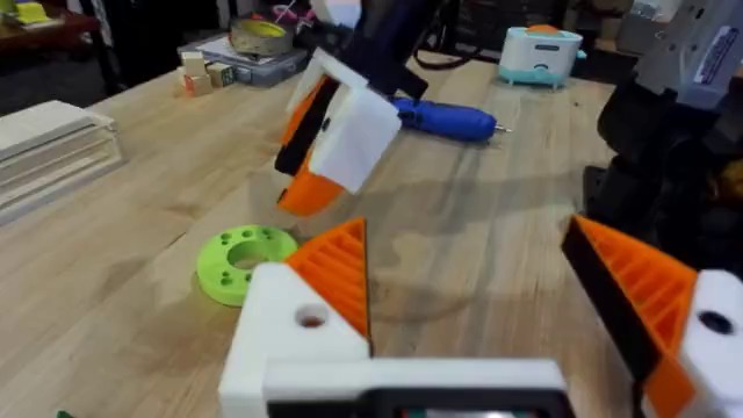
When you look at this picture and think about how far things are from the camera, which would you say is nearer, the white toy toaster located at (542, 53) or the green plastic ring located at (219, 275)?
Going with the green plastic ring.
